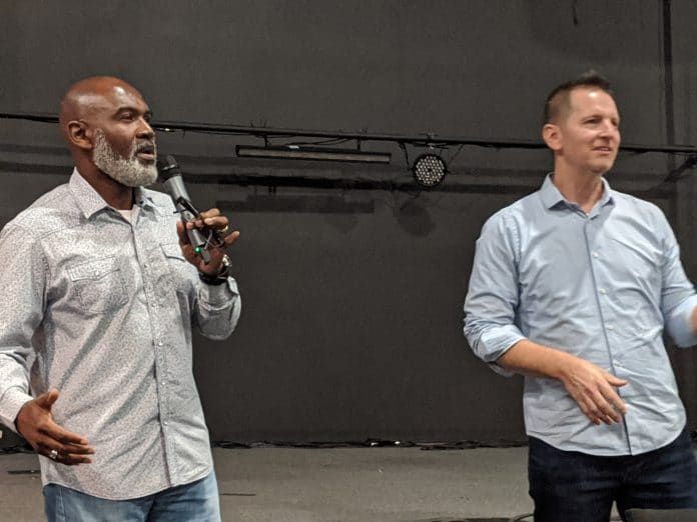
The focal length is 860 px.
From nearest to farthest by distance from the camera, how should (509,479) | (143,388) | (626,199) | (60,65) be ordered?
(143,388) → (626,199) → (509,479) → (60,65)

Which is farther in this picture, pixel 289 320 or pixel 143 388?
pixel 289 320

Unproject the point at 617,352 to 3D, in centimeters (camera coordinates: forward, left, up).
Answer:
(181, -57, -19)

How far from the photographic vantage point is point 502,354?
1.77m

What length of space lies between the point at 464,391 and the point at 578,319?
5.04 m

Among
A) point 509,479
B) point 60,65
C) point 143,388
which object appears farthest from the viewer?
point 60,65

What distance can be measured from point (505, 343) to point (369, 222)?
494cm

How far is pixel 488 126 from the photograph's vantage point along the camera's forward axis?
6.93m

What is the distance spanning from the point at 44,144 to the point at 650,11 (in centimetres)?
497

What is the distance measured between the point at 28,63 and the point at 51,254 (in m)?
5.11

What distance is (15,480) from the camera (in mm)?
4961

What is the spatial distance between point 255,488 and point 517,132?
12.1 feet

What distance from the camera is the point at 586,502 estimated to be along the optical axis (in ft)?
5.79

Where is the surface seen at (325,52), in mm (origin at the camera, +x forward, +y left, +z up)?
(6664, 174, 1614)

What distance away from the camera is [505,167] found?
6.97 m

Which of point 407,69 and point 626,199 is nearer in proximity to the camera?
point 626,199

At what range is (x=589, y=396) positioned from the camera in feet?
5.27

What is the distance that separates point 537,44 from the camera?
7023 mm

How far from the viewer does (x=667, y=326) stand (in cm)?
194

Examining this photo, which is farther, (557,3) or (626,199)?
(557,3)

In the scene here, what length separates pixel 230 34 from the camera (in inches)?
256

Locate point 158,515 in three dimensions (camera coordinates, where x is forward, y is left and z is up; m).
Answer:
(1.66, 0.37, -0.49)

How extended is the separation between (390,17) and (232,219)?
2.03 m
